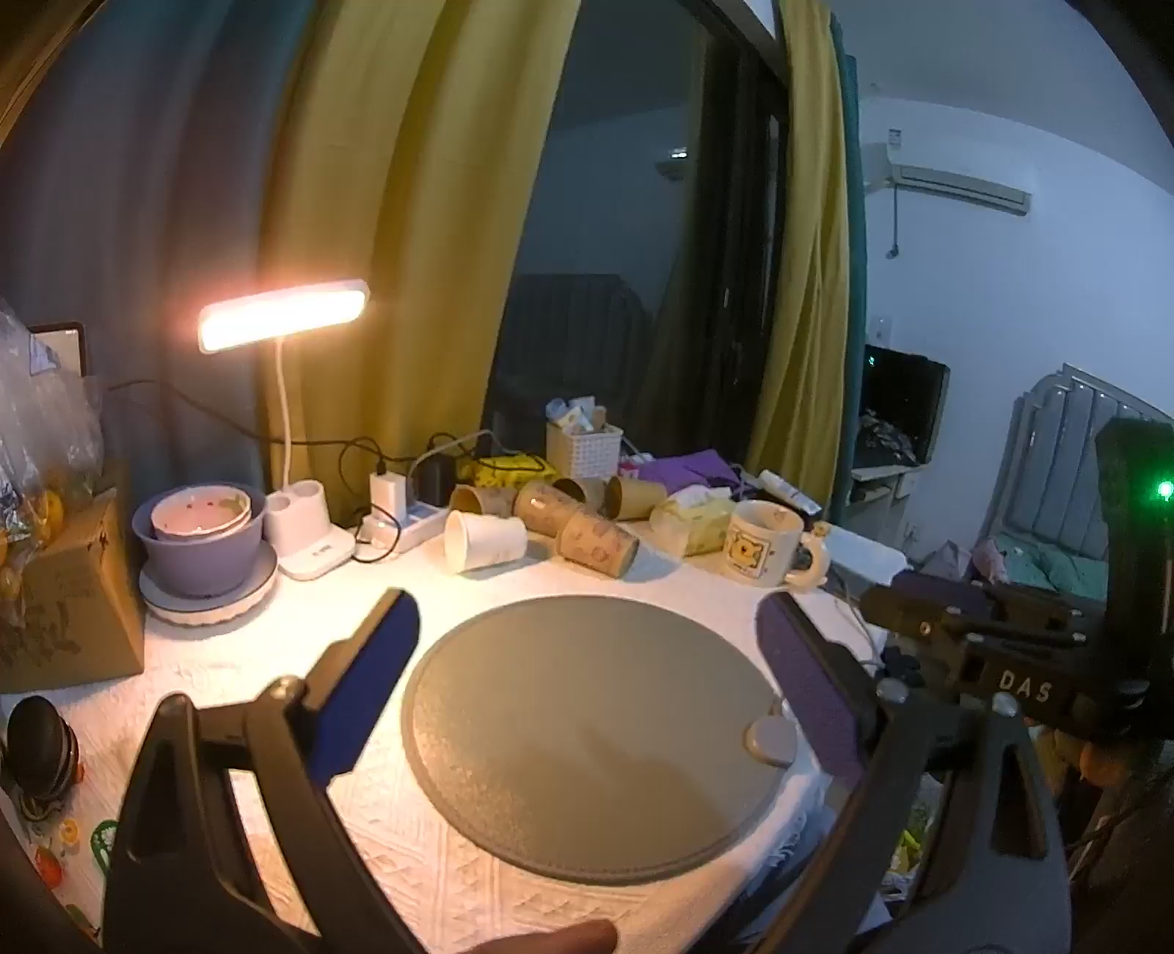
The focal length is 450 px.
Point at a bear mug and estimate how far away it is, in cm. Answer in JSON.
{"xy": [767, 544], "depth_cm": 51.2}
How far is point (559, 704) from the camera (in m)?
0.328
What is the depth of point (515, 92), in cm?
42.6
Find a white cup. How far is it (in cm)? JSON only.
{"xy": [483, 541], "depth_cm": 49.2}
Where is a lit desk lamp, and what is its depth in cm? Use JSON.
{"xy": [282, 316], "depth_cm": 28.7}
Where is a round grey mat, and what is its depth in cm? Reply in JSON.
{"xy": [587, 734], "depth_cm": 30.0}
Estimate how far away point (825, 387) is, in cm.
119.4
